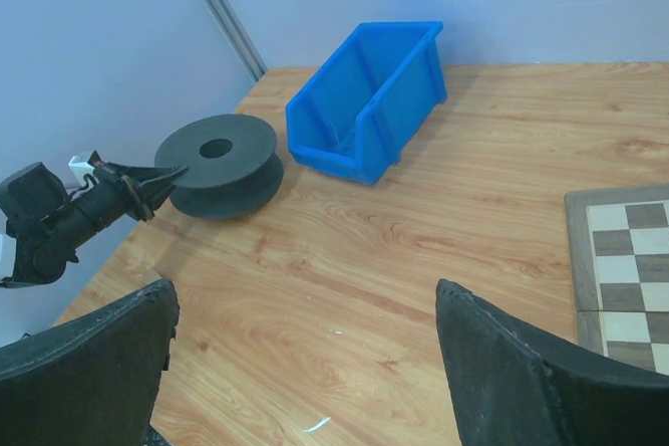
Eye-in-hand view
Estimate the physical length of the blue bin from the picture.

0.273 m

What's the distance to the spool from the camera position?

0.726 m

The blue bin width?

0.180 m

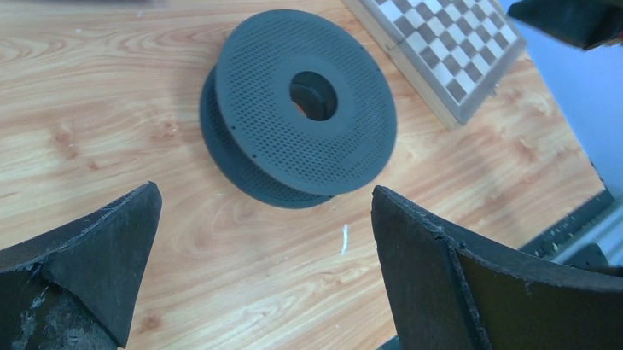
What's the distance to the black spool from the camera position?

0.345 m

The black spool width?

0.193 m

